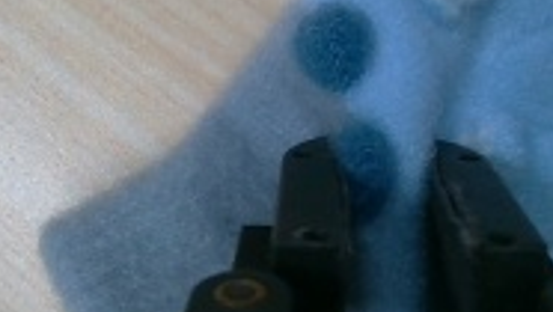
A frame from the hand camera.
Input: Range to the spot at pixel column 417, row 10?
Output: Roughly 9.0 centimeters
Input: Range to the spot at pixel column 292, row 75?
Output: Roughly 9.4 centimeters
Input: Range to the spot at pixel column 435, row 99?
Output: Roughly 9.1 centimeters
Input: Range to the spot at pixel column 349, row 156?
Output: Roughly 9.2 centimeters
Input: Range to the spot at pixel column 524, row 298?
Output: Roughly 7.0 centimeters
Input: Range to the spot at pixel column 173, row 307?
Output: Roughly 9.5 centimeters
